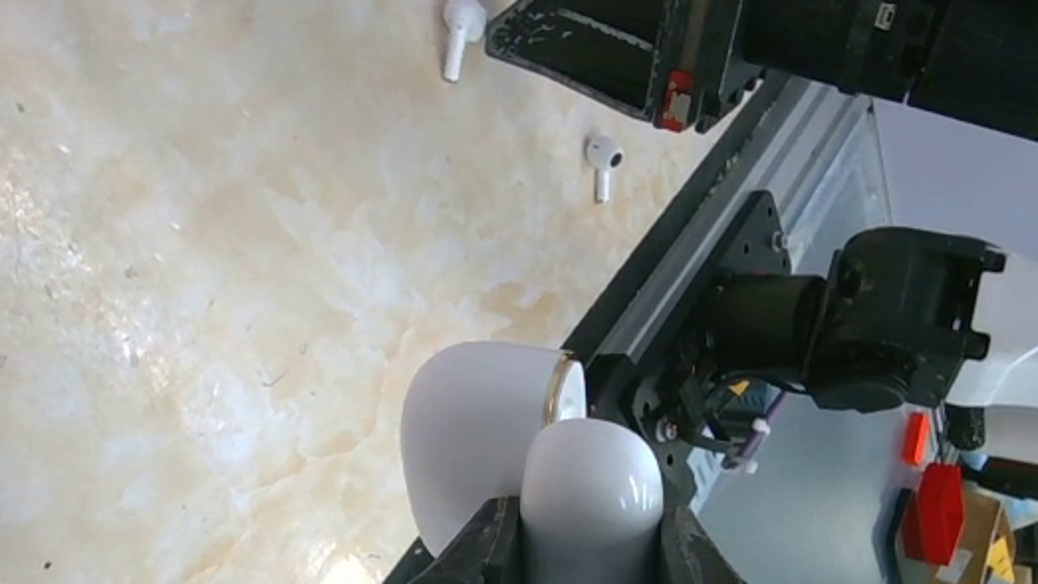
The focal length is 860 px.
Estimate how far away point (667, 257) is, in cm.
47.5
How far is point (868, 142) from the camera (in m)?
0.702
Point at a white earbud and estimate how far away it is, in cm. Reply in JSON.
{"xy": [604, 155], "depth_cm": 41.1}
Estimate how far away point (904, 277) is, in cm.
41.2
